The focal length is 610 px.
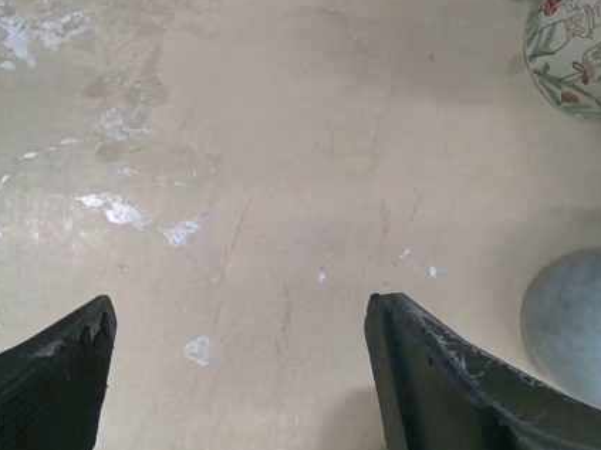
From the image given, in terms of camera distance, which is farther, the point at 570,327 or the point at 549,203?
the point at 549,203

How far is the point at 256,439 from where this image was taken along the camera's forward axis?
0.362m

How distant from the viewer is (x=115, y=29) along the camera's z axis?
1.148 ft

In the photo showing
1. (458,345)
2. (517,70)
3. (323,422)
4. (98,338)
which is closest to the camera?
(458,345)

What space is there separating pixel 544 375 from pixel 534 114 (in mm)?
168

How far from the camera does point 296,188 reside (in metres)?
0.369

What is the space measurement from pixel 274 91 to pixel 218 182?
65 mm

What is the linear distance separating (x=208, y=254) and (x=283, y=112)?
0.097 m

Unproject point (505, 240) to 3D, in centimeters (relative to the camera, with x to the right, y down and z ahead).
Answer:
(13.1, 1.0, 39.6)

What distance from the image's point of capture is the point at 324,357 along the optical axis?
0.371 meters

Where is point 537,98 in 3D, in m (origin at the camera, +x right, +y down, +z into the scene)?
(0.156, -0.084, 0.403)

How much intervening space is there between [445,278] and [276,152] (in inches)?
5.21

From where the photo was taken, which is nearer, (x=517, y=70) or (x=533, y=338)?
(x=533, y=338)

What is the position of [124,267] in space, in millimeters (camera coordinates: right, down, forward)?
(-101, 24, 349)

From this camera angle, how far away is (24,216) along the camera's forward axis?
0.339 meters

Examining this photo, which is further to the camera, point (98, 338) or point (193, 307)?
point (193, 307)

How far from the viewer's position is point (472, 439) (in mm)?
87

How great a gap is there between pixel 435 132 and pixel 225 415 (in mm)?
215

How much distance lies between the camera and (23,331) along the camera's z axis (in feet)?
1.108

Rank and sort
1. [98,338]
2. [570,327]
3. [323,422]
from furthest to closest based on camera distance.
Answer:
[323,422] → [570,327] → [98,338]

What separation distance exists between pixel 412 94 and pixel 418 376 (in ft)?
0.968

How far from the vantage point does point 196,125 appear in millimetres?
358

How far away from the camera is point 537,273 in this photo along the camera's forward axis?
39.9 centimetres
